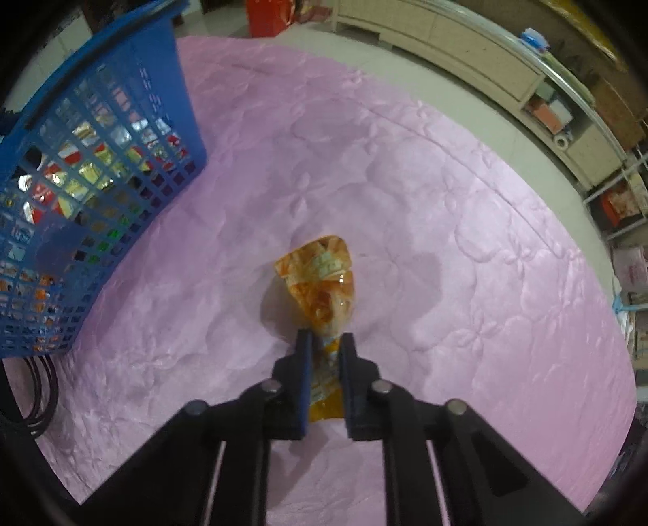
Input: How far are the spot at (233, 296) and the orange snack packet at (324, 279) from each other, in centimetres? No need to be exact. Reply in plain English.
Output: The real-world distance between the spot at (233, 296) and the orange snack packet at (324, 279) is approximately 5 centimetres.
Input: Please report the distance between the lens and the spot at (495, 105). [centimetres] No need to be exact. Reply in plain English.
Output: Measured from the camera, the spot at (495, 105) is 82 centimetres away.
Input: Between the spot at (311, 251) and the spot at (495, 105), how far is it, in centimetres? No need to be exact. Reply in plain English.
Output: distance from the spot at (495, 105) to the spot at (311, 251) is roughly 143 centimetres
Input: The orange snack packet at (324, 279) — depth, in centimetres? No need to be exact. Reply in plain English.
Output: The orange snack packet at (324, 279) has a depth from the camera of 12 centimetres.
